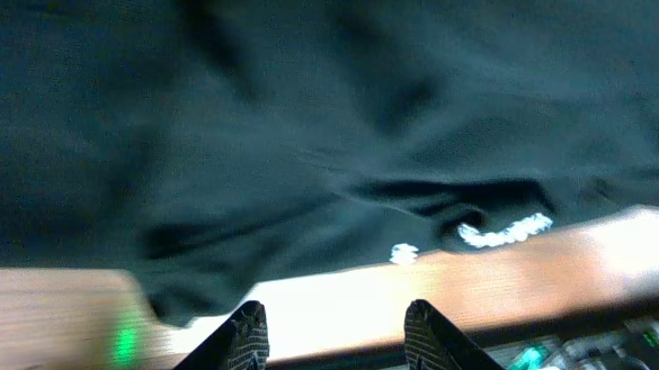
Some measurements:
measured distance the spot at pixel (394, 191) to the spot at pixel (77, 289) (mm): 165
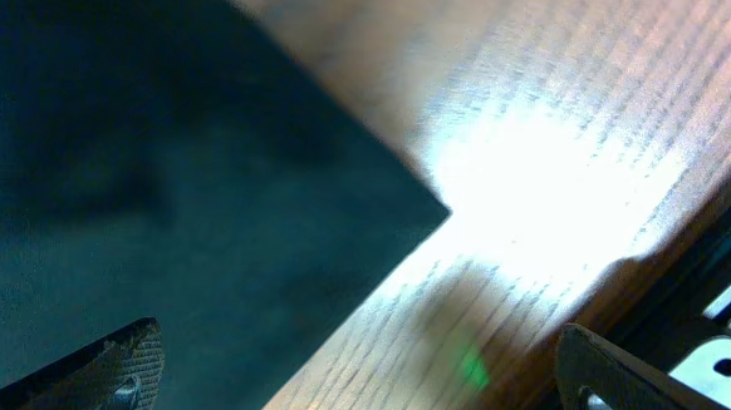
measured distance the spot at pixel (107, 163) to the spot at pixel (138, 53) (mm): 35
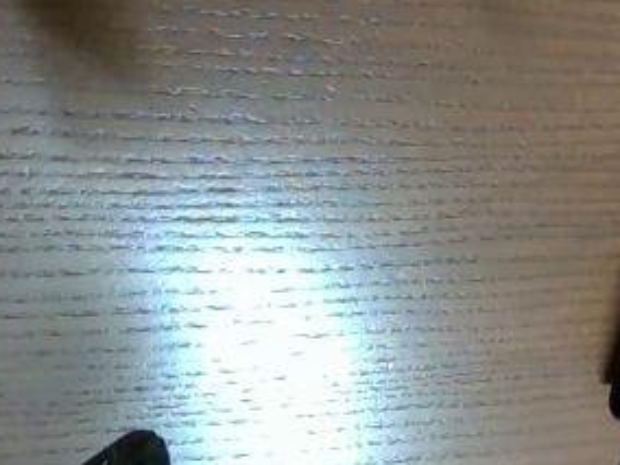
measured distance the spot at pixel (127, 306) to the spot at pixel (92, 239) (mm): 18
